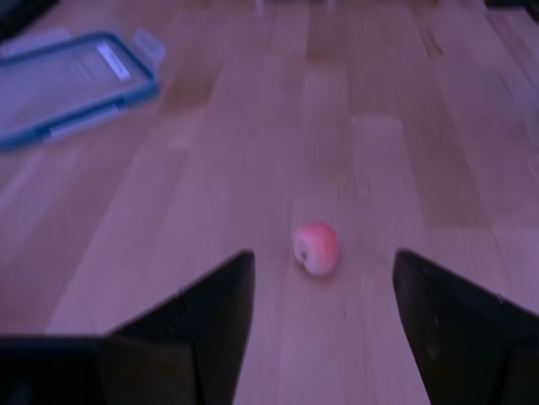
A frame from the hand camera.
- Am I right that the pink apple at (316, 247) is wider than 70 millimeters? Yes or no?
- No
